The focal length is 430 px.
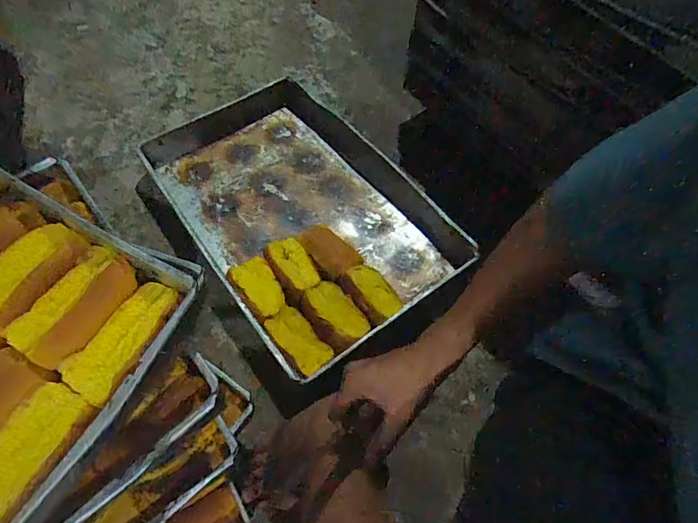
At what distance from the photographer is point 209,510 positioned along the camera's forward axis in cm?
57.0

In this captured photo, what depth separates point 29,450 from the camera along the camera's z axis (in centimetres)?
31.5

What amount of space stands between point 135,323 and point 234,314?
36.5cm

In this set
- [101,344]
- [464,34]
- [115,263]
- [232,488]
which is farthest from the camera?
[232,488]

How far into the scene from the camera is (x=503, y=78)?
0.536 metres

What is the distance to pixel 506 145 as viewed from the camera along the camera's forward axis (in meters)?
0.654

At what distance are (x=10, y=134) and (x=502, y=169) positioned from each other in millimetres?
1024

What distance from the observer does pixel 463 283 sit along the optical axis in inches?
29.40

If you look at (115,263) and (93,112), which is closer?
(115,263)

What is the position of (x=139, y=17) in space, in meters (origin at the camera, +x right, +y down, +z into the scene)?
(-0.539, -0.628, 1.063)

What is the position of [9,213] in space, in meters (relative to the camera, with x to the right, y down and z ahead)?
(-0.368, -0.052, 0.434)

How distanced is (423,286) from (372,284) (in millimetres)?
93

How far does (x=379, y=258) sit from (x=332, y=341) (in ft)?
0.639

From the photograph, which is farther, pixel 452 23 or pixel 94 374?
pixel 452 23

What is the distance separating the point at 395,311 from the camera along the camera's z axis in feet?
2.450

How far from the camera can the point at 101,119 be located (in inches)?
39.36

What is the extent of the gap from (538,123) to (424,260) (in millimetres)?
302

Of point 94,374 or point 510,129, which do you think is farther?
point 510,129

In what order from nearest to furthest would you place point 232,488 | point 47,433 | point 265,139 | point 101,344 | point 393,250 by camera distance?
point 47,433 → point 101,344 → point 232,488 → point 393,250 → point 265,139

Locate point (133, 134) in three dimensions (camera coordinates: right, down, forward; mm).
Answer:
(-485, -287, 929)

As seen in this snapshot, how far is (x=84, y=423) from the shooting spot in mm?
325

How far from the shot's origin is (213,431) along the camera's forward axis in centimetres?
49.7

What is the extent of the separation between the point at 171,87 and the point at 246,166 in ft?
1.020
